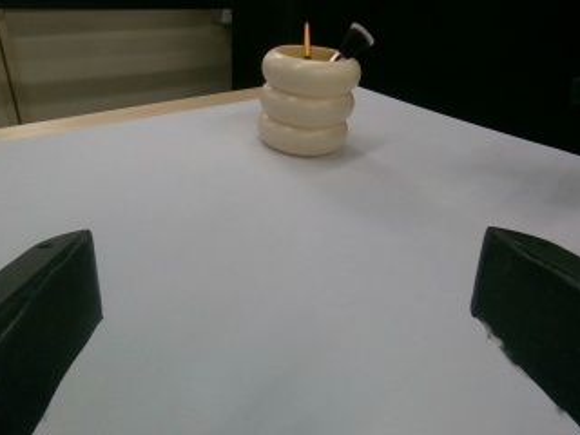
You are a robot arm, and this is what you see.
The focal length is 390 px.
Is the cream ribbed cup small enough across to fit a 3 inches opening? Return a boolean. False
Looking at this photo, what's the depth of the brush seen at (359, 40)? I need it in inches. 15.1
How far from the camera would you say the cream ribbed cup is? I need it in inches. 15.3
